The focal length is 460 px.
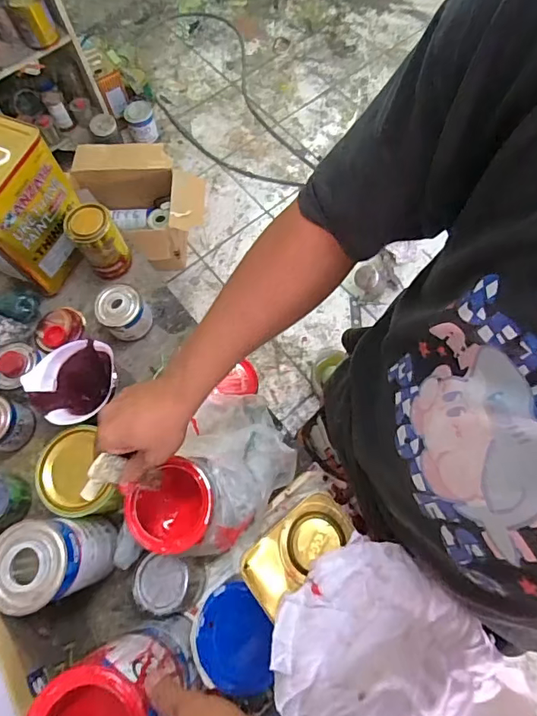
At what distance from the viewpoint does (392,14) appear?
84.20 inches

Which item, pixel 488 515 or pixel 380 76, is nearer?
pixel 488 515

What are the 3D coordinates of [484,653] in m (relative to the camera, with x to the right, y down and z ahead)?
(0.168, 0.227, 0.404)

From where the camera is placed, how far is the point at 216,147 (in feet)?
5.97

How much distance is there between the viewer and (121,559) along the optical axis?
62.2 centimetres

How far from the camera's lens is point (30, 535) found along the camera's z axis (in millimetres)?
507

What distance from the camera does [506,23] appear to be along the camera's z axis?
193 mm

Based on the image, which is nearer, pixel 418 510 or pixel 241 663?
pixel 418 510

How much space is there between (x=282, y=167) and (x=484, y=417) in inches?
66.62

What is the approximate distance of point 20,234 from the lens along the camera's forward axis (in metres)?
0.64

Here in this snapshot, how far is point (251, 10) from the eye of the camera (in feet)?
6.92

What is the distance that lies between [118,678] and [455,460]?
33.4 cm

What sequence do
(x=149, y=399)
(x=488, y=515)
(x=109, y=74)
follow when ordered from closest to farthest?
(x=488, y=515) < (x=149, y=399) < (x=109, y=74)

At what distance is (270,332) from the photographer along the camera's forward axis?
437 mm

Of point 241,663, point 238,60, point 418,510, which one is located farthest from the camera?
point 238,60

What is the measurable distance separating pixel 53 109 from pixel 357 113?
1.27 meters

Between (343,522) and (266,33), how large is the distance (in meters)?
2.38

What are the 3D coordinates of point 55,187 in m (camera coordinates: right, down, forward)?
(-0.330, -0.266, 0.672)

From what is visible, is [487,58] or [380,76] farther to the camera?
[380,76]

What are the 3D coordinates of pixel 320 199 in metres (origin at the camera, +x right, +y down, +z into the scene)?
(0.043, -0.132, 0.368)

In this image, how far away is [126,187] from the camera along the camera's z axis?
1527 millimetres

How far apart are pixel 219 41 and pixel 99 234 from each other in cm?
191.9

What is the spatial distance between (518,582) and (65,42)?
1.81 metres
